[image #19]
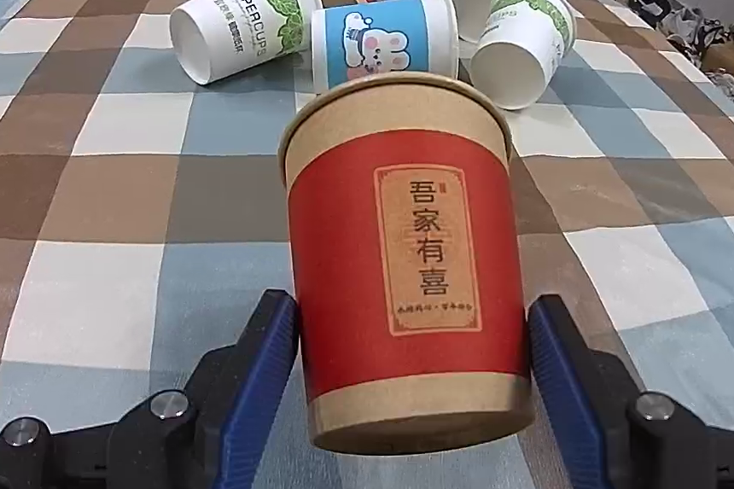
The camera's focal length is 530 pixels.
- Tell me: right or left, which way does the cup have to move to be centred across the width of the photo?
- right
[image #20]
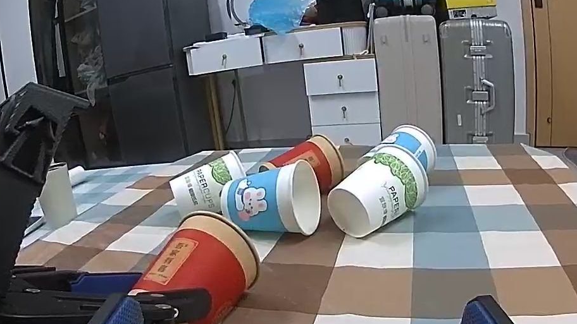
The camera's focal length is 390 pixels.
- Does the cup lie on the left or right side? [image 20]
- right
